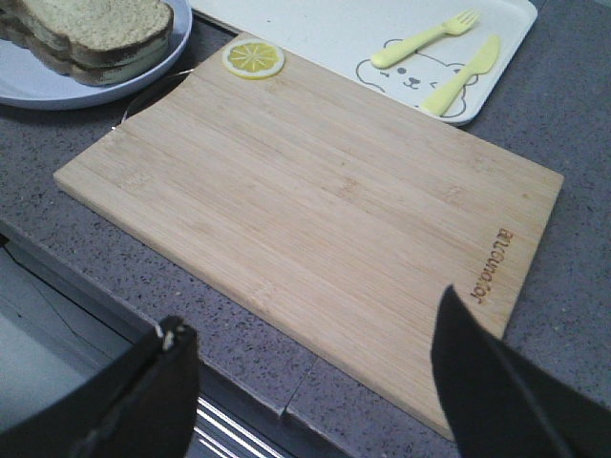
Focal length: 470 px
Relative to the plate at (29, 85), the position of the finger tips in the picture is lower.
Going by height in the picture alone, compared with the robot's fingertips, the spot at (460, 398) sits lower.
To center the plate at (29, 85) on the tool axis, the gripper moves 25.4 cm to the left and 3.3 cm up.
